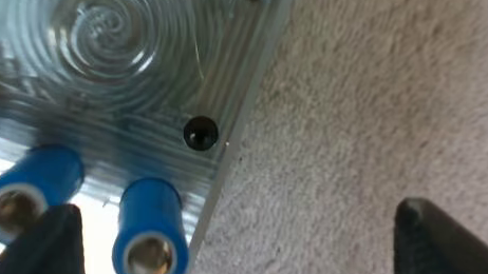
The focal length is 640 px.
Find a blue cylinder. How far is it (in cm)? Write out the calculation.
Location: (149, 249)
Edges: (118, 236), (184, 236)
Size in pixels = 184 - 118 = 66 px
True size ~ 1.6 cm
Depth = focal length * true size / size in pixels = 640 * 1.6 / 66 = 15.5 cm
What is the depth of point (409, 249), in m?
0.105
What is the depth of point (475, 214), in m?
0.257
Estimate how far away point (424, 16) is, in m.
0.247
